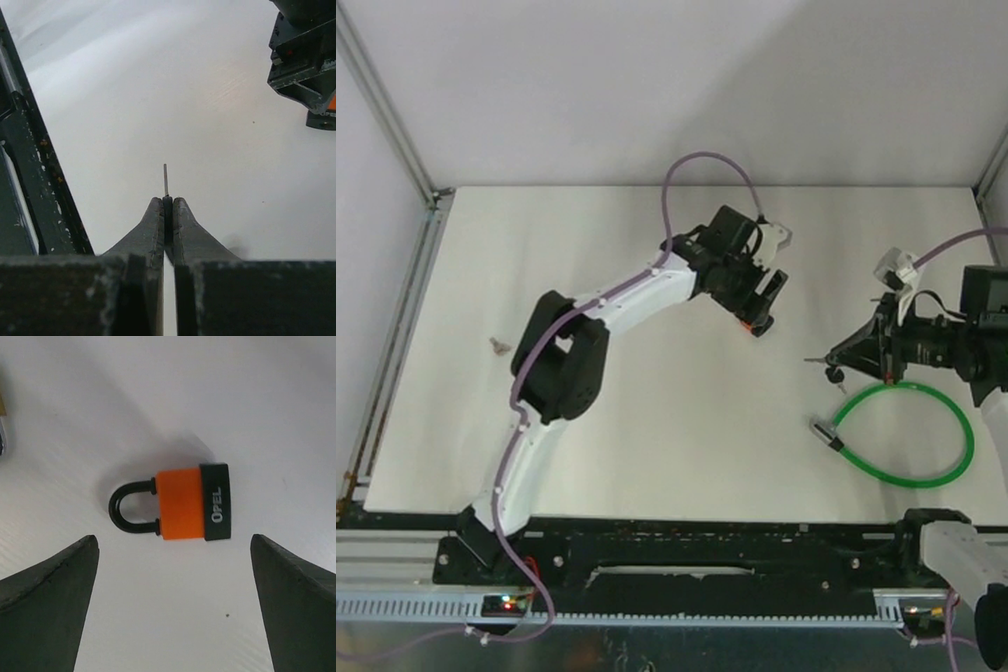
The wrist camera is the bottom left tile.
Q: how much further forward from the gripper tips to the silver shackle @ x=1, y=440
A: 2.2 inches
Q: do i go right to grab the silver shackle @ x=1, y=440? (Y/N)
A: N
